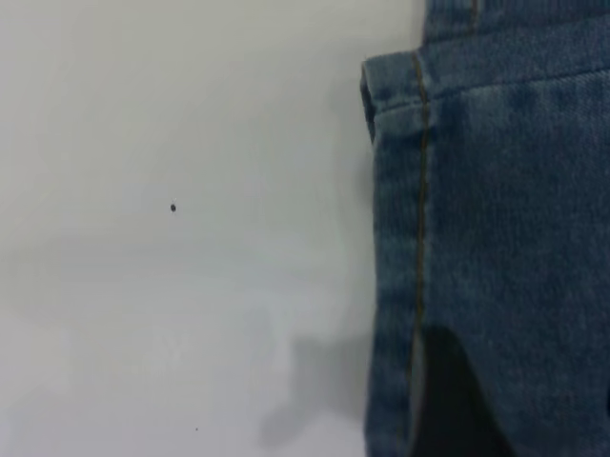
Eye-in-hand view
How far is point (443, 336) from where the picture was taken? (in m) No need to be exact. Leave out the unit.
0.12
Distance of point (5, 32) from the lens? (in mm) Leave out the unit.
239
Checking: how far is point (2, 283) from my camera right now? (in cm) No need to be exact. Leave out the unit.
22
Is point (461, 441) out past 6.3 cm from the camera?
yes
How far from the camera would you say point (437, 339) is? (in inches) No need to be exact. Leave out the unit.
5
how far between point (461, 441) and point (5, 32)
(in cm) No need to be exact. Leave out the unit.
24
